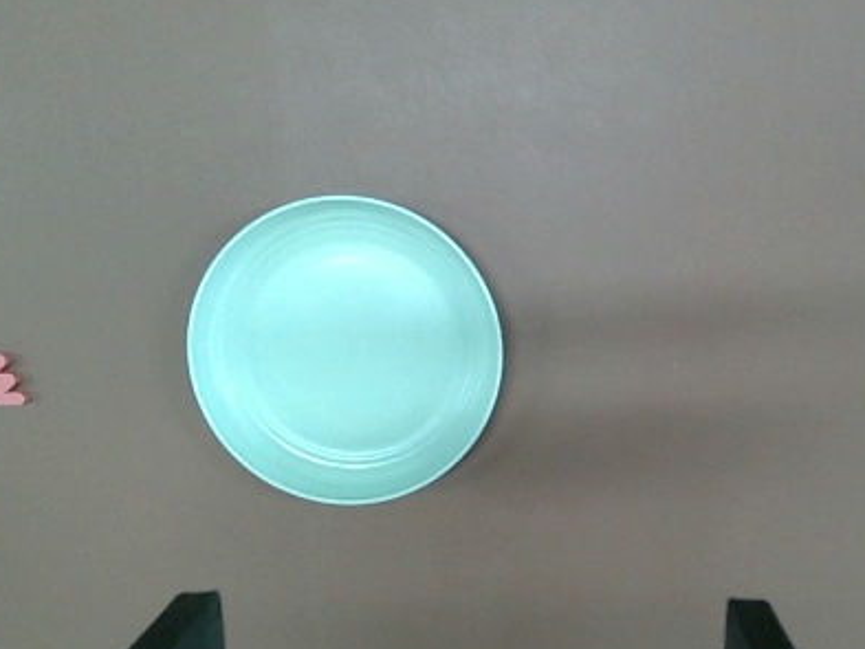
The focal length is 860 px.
(1) For alignment with the blue plate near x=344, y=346, would you move the gripper left or right? Reply in plain English.
Solution: The blue plate? left.
